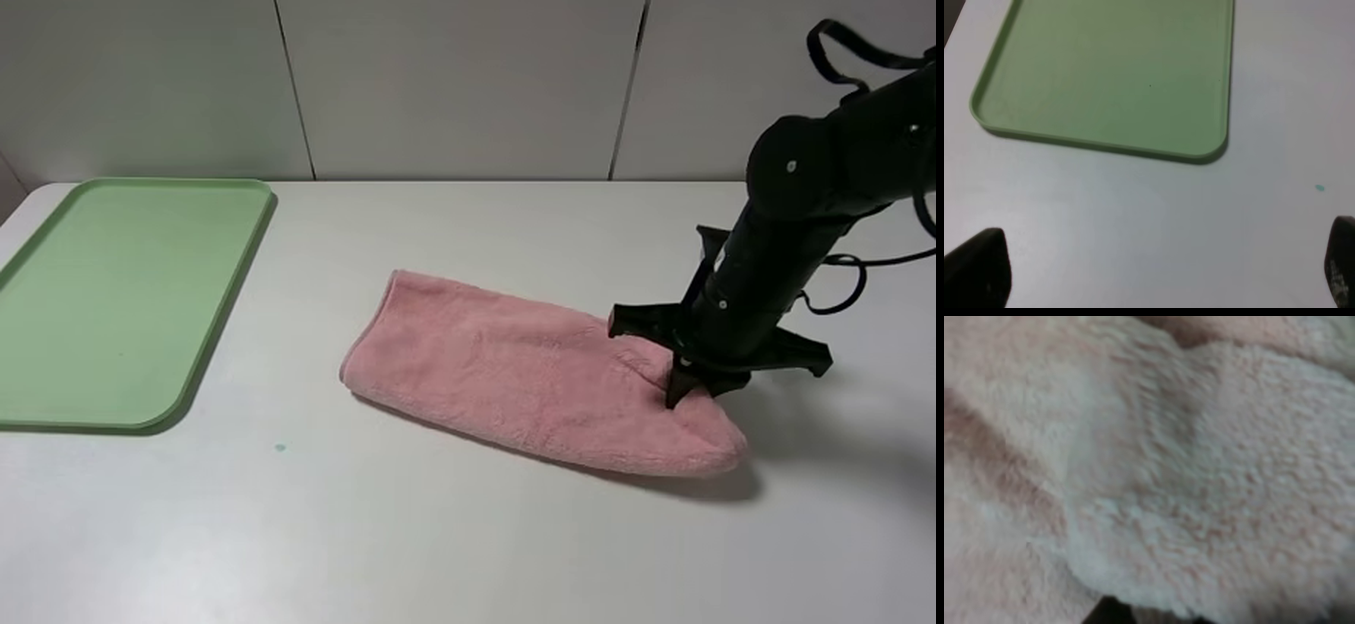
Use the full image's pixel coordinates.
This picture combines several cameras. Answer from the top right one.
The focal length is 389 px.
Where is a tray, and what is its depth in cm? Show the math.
Position in the image: (1111, 70)
Edges: (983, 70), (1229, 82)
Size in the image = √((1229 - 983)² + (82 - 70)²) = 246 px
Actual size ≈ 27.4 cm
Distance = focal length · actual size / size in the image = 389 · 27.4 / 246 = 43.3 cm
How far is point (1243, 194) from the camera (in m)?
0.38
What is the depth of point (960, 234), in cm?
35.6
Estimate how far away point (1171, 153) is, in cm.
39.4
